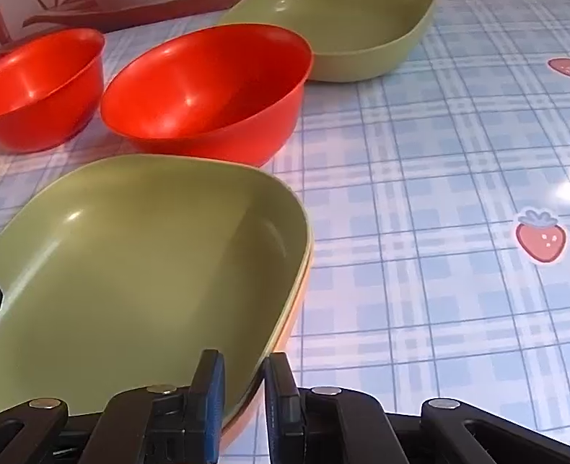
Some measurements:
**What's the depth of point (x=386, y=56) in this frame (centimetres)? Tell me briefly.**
Maybe 32.9 centimetres.

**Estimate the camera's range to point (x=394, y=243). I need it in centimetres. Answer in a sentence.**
It's 25.6 centimetres away.

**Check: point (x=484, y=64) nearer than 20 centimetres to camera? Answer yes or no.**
No

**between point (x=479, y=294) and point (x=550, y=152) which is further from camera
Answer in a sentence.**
That would be point (x=550, y=152).

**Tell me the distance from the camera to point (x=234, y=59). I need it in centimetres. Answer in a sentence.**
It's roughly 33.8 centimetres from the lens.

